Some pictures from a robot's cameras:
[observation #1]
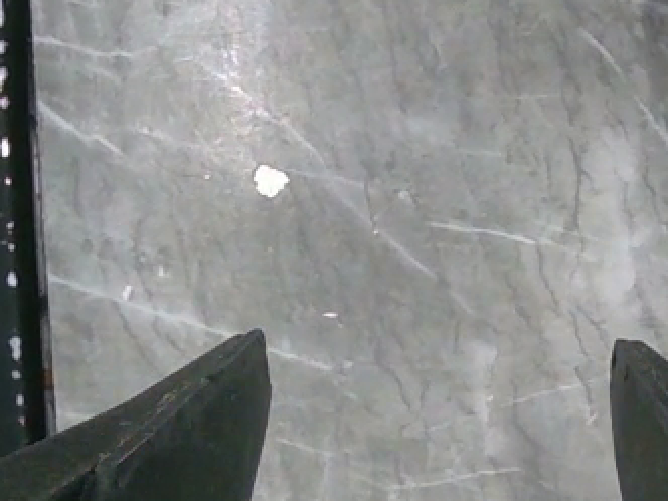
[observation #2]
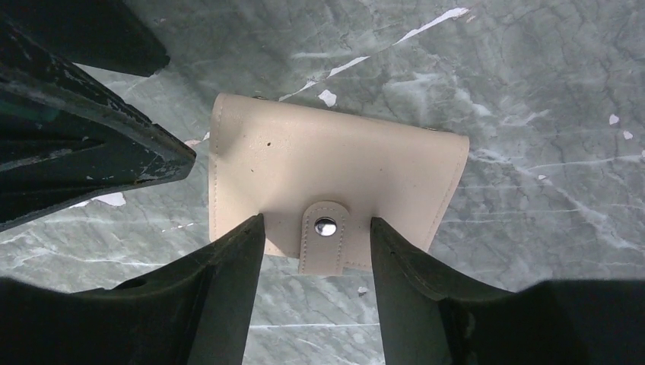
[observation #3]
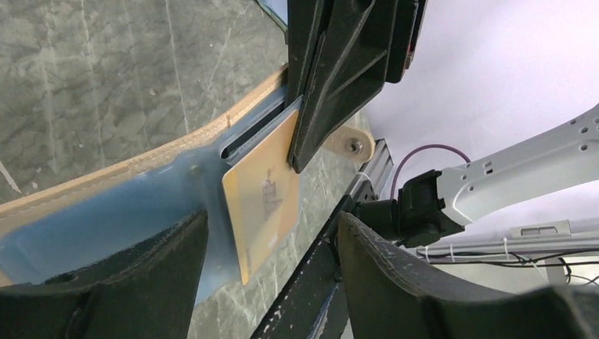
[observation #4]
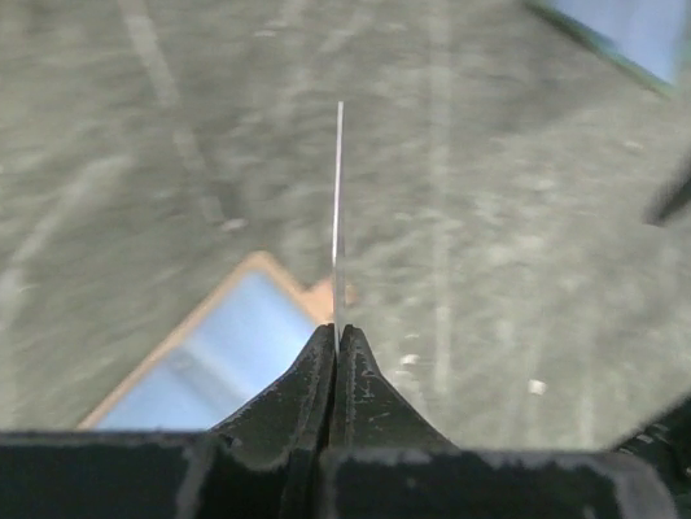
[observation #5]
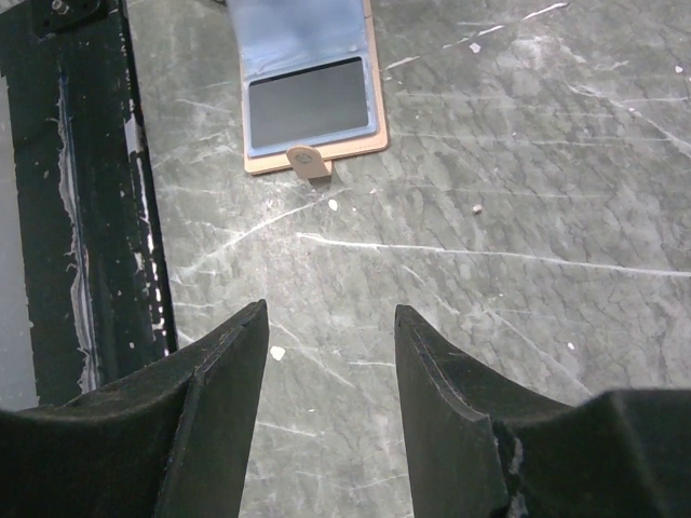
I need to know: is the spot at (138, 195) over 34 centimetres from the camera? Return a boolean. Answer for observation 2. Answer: False
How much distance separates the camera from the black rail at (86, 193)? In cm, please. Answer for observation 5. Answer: 37.4
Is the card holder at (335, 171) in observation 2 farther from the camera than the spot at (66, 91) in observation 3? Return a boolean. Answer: False
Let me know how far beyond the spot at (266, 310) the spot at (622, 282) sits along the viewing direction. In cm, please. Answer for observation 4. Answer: 10.4
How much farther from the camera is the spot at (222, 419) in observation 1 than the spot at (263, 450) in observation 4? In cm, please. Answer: 5.5
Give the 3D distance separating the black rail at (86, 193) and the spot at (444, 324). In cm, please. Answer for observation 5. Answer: 29.7
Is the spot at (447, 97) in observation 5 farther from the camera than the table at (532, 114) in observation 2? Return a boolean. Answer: True
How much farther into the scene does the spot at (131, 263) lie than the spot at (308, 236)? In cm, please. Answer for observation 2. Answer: 4.1
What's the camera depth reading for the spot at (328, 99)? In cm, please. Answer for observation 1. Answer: 26.3
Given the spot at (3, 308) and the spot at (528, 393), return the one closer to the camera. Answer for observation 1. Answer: spot at (528, 393)
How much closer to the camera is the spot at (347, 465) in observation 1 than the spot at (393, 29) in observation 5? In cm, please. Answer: 7.5
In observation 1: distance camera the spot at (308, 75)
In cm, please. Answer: 26.5
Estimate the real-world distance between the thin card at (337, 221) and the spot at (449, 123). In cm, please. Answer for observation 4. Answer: 11.2
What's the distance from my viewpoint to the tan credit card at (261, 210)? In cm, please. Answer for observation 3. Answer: 16.1
